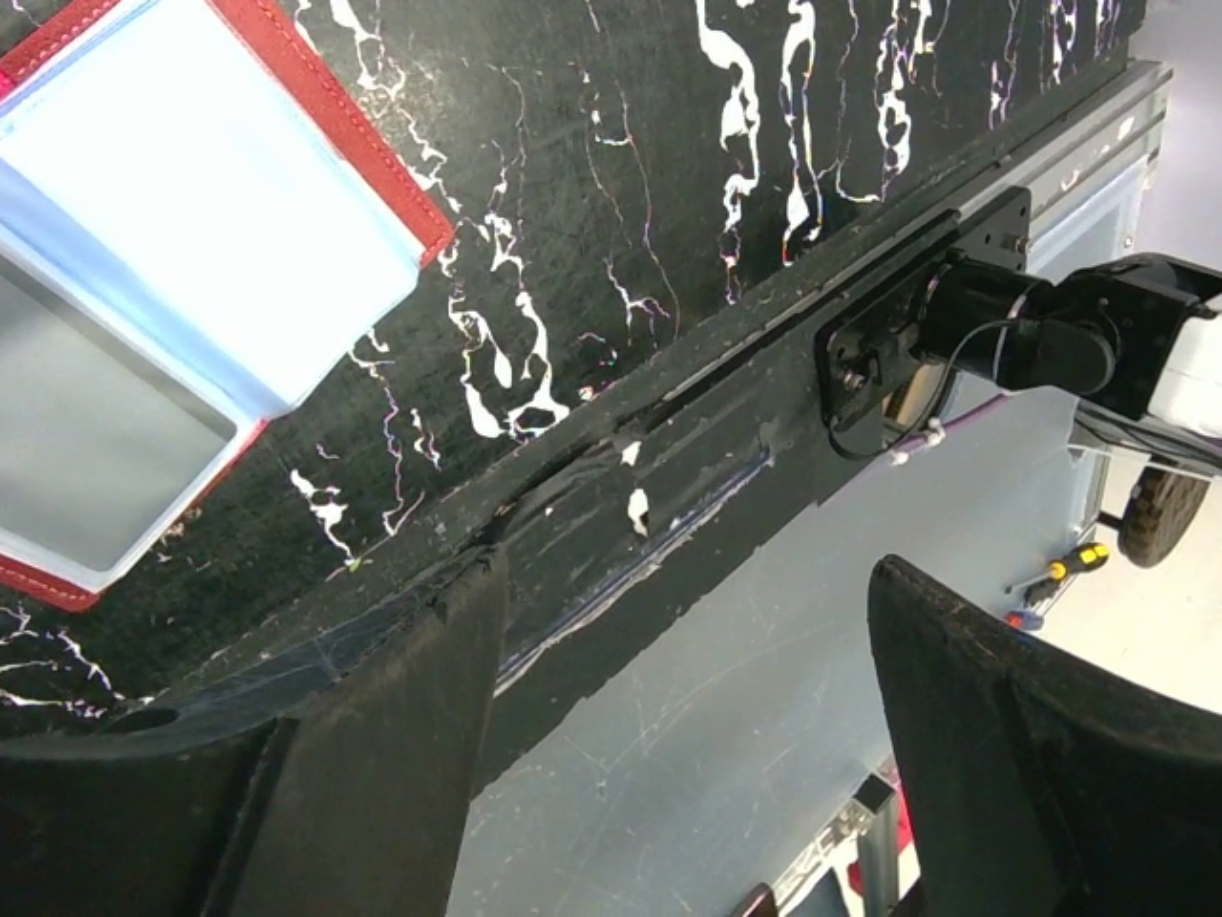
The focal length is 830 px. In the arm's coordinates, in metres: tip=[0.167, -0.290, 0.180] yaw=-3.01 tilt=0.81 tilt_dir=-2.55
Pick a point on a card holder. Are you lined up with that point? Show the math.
Card holder: at (174, 224)
Where the gripper would land if lowered vertically: (329, 327)
Gap right in the image ≈ -0.031 m
Gap up in the image ≈ 0.036 m
Image right, in the arm's axes = (cos(yaw), sin(yaw)) = (cos(-3.01), sin(-3.01)) = (-0.991, -0.131)
Image up, in the arm's axes = (-sin(yaw), cos(yaw)) = (0.131, -0.991)
Move = gap right * image right + gap up * image up = -0.031 * (-0.991, -0.131) + 0.036 * (0.131, -0.991) = (0.035, -0.032) m
New position = tip + move = (0.167, -0.290) + (0.035, -0.032) = (0.202, -0.322) m
Distance to move = sqrt(0.035^2 + (-0.032)^2) = 0.047 m
Lined up (within 0.02 m)? 0.047 >= 0.02, so no
